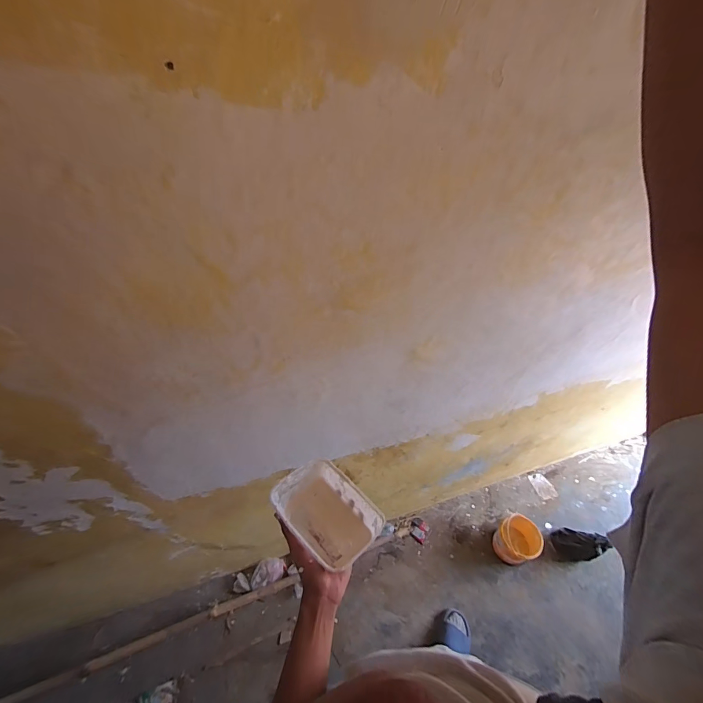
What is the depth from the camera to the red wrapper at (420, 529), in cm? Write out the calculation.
Opposite edges: (419, 518), (419, 544)
True size across the view ≈ 12.0 cm
Size in the image = 544 - 518 = 26 px
Focal length ≈ 340 px
Distance from the camera = focal length × true size / size in the image = 340 × 12.0 / 26 = 156.9 cm
